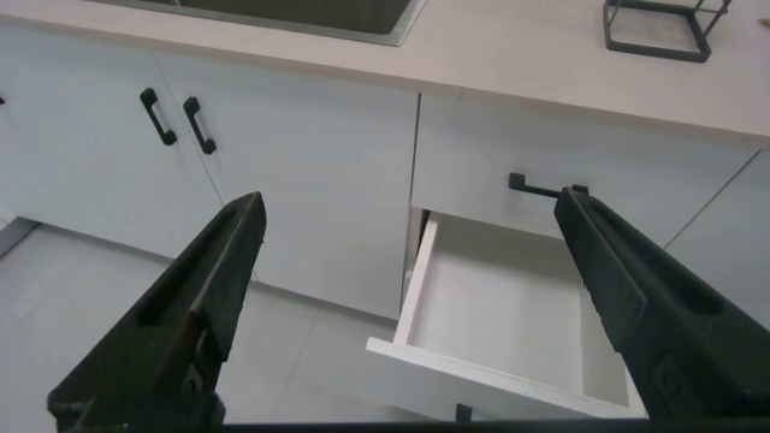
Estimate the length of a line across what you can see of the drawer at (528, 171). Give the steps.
Actual span ≈ 36.1 cm
Edge pixels: (416, 152), (706, 203)
Apparent span = √((706 - 416)² + (203 - 152)²) = 294 px
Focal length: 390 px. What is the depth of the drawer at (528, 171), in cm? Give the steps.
Distance = focal length × actual span / apparent span = 390 × 36.1 / 294 = 47.9 cm
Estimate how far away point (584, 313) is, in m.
0.69
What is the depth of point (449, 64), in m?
0.45
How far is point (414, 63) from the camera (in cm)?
45.1
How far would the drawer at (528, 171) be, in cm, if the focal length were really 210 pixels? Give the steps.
Distance = focal length × actual span / apparent span = 210 × 36.1 / 294 = 25.8 cm
